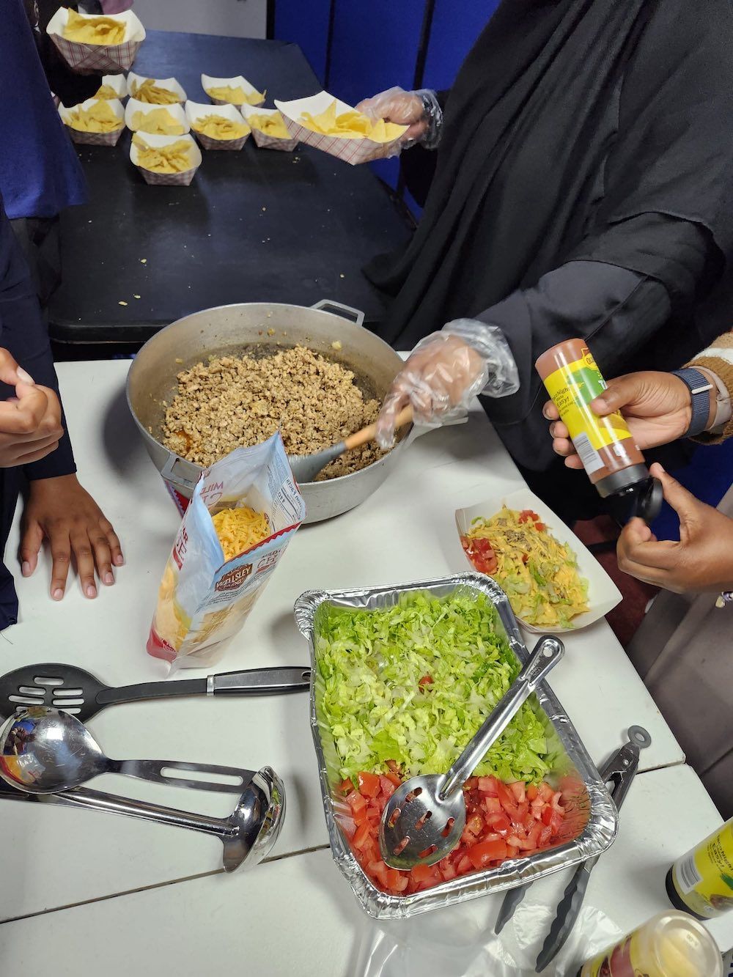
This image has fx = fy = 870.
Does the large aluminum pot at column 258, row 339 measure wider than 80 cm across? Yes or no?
no
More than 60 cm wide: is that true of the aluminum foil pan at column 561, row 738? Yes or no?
no
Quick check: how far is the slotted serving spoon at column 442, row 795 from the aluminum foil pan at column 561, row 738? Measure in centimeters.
A straight line from the slotted serving spoon at column 442, row 795 to the aluminum foil pan at column 561, row 738 would be 16.4 cm long.
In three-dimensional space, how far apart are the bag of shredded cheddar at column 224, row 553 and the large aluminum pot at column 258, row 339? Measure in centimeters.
From the bag of shredded cheddar at column 224, row 553 to the large aluminum pot at column 258, row 339 it is 54.3 cm.
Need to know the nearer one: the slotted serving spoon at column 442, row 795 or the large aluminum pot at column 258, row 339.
From the camera's viewpoint, the closer of the slotted serving spoon at column 442, row 795 and the large aluminum pot at column 258, row 339 is the slotted serving spoon.
